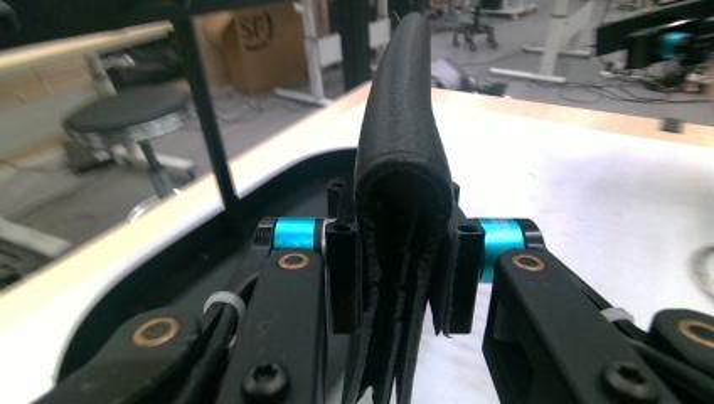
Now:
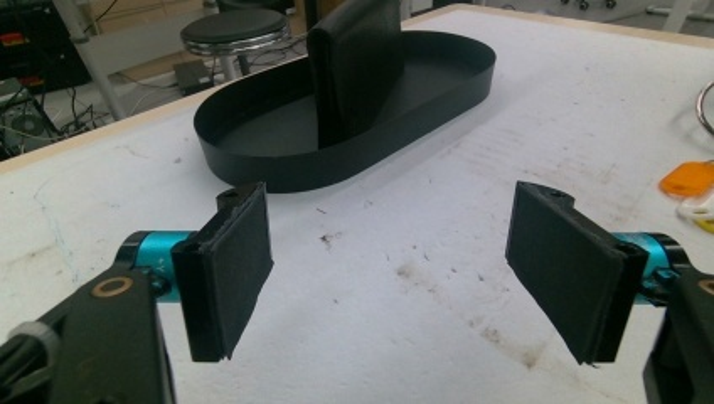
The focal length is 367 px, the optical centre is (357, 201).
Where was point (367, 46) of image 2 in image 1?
hidden
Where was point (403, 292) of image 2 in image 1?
out of view
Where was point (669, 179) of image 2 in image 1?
hidden
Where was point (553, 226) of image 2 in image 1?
on the gripper
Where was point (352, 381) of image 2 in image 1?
out of view
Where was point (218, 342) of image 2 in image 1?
on the gripper
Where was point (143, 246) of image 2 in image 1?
on the gripper
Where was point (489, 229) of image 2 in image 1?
out of view
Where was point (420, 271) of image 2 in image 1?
out of view
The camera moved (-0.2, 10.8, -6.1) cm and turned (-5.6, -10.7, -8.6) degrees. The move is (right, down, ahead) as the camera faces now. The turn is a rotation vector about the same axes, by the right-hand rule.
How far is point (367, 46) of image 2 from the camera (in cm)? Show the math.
Match in image 1: hidden, so can't triangulate
Depth ≈ 27.9 cm
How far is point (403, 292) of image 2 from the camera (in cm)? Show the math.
Match in image 1: out of view, so can't triangulate
Depth ≈ 18.4 cm
